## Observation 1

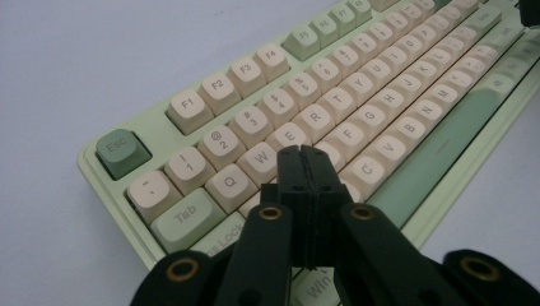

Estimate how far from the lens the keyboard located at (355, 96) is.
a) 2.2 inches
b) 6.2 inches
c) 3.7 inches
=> b
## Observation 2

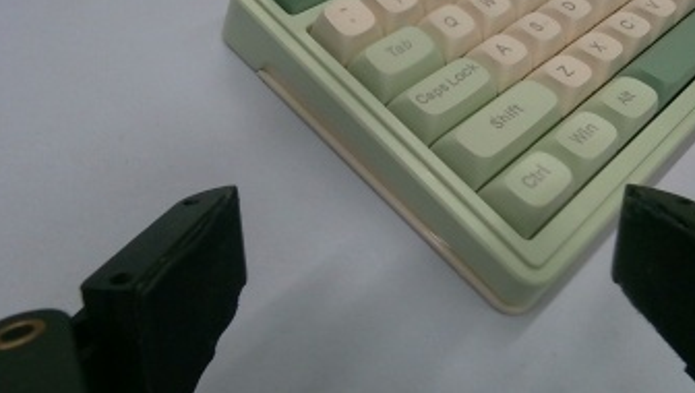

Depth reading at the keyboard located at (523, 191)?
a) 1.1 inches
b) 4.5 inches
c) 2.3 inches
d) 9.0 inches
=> b
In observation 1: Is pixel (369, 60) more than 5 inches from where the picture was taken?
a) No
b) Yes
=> b
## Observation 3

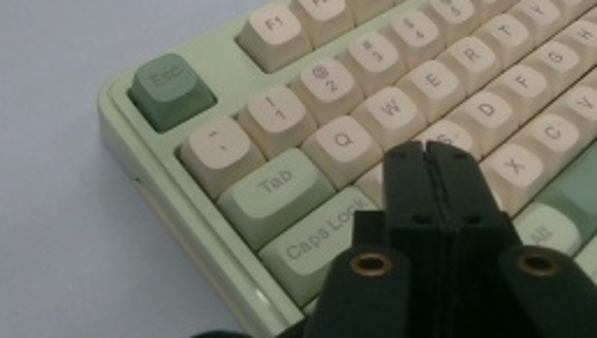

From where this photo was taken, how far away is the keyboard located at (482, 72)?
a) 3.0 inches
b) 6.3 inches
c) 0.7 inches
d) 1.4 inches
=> b
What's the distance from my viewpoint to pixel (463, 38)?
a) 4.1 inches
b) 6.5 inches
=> b
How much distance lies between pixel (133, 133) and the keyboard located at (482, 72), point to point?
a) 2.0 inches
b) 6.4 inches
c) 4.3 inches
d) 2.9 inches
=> c
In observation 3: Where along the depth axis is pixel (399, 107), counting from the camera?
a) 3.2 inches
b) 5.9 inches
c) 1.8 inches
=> b
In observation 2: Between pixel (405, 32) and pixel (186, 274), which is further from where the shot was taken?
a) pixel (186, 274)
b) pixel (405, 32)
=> b
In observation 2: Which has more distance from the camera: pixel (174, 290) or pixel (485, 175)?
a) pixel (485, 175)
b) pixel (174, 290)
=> a
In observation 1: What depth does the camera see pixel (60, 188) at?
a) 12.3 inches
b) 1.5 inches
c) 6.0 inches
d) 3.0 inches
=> c
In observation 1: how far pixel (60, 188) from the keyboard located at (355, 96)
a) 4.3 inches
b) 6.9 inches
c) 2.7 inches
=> b
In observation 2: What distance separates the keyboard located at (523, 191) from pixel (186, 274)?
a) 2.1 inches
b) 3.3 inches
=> b
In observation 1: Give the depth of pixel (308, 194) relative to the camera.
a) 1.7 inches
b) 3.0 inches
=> b
